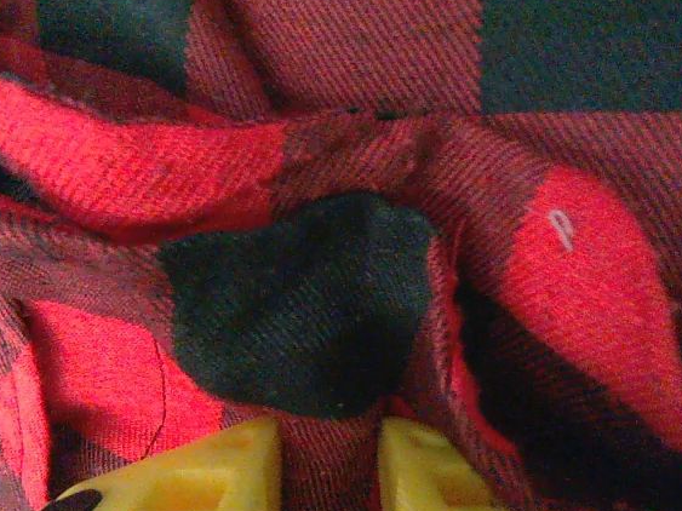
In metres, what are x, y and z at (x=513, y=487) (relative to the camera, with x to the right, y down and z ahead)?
(0.022, 0.030, 0.062)

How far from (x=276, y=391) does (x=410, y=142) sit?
0.052 meters

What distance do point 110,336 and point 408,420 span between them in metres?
0.066

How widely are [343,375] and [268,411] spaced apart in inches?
0.62

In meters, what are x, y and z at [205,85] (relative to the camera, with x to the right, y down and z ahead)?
(-0.028, -0.036, 0.099)

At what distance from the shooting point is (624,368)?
7.7cm

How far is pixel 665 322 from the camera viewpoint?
7.4cm

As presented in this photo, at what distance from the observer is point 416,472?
0.069m

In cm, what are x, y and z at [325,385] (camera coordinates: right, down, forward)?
(-0.3, 2.5, 9.0)

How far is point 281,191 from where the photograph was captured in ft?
0.283

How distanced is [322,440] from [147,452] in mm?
47

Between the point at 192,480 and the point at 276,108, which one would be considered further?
the point at 276,108

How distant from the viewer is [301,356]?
8.8 centimetres

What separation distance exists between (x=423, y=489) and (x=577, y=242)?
4.7 cm

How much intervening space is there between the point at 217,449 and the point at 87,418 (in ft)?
0.176

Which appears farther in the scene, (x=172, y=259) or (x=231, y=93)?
(x=231, y=93)

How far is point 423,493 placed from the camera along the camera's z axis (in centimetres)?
6.3

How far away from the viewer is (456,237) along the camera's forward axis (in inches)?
3.43

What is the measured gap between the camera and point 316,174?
0.087m

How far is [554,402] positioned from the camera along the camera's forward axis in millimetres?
85

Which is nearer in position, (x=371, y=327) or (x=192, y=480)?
(x=192, y=480)
